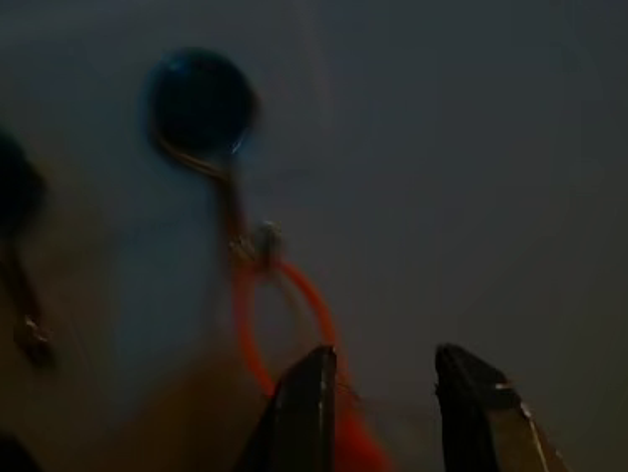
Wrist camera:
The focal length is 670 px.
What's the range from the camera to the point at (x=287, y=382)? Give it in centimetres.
9.4 cm
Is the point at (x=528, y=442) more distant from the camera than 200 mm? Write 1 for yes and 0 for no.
0
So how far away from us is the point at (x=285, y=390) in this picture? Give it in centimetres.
9.2 cm
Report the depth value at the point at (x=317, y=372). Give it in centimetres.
9.6 cm
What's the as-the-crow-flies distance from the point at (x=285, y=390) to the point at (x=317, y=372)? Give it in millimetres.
6 mm
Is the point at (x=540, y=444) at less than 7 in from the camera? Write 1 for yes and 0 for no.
1
